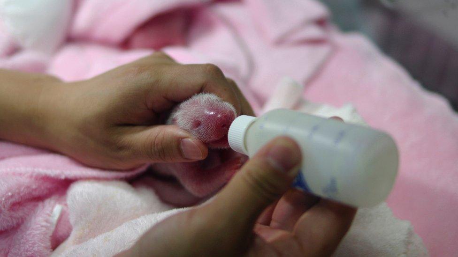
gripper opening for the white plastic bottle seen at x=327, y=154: 36 mm
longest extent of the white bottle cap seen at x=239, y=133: 20 mm
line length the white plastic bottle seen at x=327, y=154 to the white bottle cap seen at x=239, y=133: 57 mm
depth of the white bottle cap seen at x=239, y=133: 302 mm
